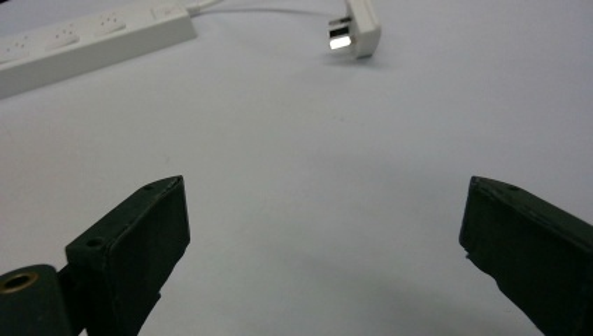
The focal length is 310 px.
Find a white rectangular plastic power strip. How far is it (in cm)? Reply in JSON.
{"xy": [51, 53], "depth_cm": 27.6}
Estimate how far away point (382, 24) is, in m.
0.29
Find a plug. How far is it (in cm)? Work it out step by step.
Position in the image: (354, 30)
Opposite edges: (330, 29), (379, 29)
Size in pixels = 379 - 330 = 49 px
True size ≈ 3.9 cm
Depth = focal length · true size / size in pixels = 310 · 3.9 / 49 = 24.7 cm
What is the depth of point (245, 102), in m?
0.23
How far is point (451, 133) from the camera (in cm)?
18.4
